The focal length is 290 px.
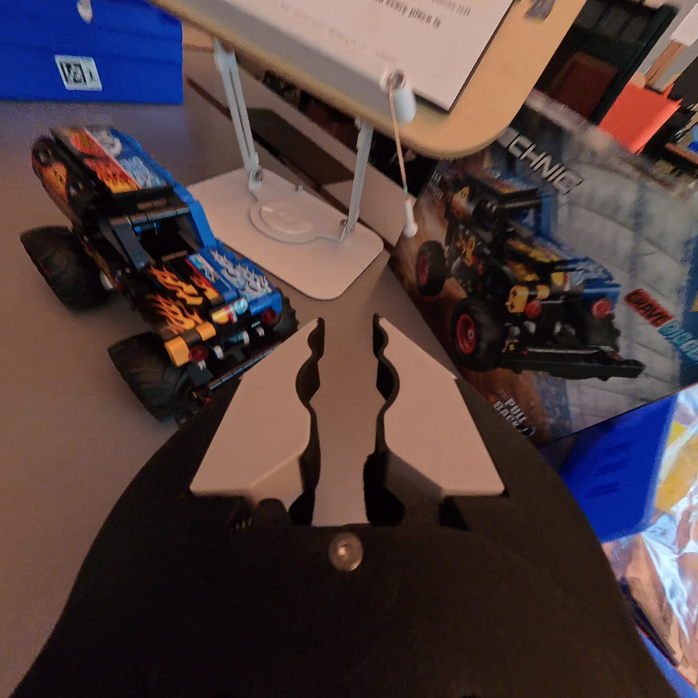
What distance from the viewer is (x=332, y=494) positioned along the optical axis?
20.3 centimetres

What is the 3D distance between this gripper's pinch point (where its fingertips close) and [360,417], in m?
0.116

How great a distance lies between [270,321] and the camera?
19.3 centimetres

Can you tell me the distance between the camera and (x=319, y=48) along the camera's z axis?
7.51 inches

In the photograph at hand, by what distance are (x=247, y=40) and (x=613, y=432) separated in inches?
16.44

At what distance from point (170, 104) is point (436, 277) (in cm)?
51.0

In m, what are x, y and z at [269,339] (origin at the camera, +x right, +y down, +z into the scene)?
(-0.058, -0.007, 0.213)

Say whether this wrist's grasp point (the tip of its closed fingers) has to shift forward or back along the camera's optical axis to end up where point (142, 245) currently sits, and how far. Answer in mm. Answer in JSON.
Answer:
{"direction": "forward", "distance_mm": 25}

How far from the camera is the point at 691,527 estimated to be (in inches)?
8.14

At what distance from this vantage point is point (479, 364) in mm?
279

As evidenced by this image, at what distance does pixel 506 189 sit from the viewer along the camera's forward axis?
0.748ft

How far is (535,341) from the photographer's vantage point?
228 millimetres

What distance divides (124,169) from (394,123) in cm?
16.7

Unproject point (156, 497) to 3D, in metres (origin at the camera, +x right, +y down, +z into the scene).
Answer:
(-0.040, 0.031, 0.061)

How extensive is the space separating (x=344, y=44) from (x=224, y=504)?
26.5 centimetres

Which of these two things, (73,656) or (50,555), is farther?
(50,555)

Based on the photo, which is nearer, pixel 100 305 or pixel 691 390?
pixel 100 305

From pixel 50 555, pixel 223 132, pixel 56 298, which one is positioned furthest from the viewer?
pixel 223 132

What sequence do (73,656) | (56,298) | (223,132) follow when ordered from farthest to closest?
(223,132)
(56,298)
(73,656)

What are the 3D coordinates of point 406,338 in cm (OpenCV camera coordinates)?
(2.2, -0.4, 11.5)

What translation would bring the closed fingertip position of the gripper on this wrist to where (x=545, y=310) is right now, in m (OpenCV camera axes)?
(0.145, -0.014, 0.065)

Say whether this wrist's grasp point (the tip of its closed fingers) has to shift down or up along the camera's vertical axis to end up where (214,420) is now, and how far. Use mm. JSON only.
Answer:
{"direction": "down", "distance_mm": 34}

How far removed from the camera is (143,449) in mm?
186

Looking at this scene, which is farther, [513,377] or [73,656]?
[513,377]

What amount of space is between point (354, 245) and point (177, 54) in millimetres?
389

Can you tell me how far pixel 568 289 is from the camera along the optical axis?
0.202 m

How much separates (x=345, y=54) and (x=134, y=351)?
8.92 inches
